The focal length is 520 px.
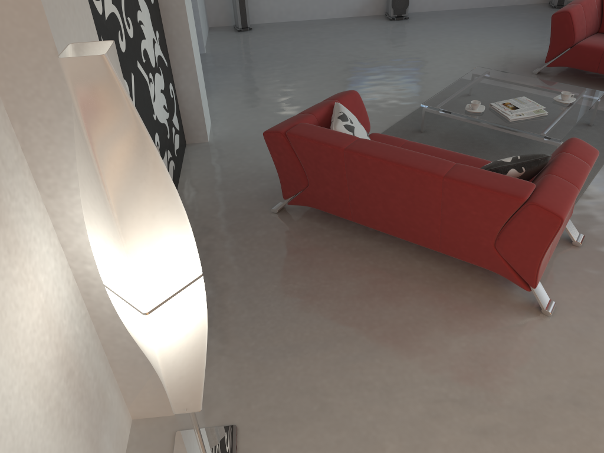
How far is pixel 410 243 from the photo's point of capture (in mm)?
3412

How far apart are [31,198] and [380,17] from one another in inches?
275

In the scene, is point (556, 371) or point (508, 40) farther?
point (508, 40)

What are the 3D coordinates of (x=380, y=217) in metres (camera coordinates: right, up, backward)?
(0.48, 0.05, -3.17)

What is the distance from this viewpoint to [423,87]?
5493 mm

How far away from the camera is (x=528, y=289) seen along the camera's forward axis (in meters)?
2.86

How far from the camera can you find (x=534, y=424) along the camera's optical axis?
2339mm

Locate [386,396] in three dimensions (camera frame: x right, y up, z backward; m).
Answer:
(0.40, -0.81, -2.49)

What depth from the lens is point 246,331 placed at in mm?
2865

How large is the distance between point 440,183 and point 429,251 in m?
0.75

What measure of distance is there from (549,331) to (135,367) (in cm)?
209

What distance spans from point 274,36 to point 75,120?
628 centimetres

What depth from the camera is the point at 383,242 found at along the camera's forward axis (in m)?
3.43

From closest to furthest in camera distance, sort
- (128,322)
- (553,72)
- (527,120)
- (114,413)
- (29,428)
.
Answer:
1. (29,428)
2. (128,322)
3. (114,413)
4. (527,120)
5. (553,72)

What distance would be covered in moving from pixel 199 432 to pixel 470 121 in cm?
328

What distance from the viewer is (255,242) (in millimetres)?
3502

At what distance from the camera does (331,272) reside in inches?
127

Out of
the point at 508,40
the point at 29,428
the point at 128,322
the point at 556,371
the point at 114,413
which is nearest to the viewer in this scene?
the point at 29,428

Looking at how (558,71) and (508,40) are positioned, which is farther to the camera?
(508,40)

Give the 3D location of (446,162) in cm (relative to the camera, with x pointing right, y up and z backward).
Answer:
(77, 34, -279)

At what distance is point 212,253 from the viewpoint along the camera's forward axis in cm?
342

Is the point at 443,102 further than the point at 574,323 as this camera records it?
Yes

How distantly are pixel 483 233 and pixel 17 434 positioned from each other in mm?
2257
